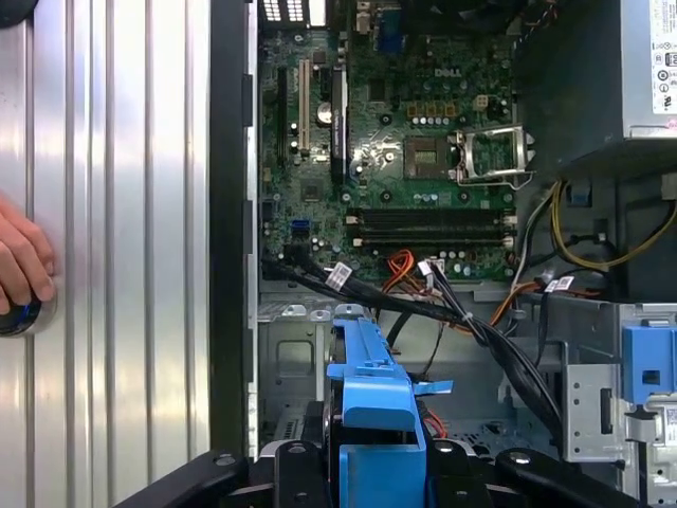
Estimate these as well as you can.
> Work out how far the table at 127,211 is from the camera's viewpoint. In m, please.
About 0.417 m.
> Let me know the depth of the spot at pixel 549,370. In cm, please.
About 40.4 cm.
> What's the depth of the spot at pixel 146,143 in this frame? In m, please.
About 0.418 m.
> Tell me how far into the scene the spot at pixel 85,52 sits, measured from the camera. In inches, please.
About 16.5 in.
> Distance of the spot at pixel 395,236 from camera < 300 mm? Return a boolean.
False
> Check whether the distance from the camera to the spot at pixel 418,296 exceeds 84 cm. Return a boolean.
False
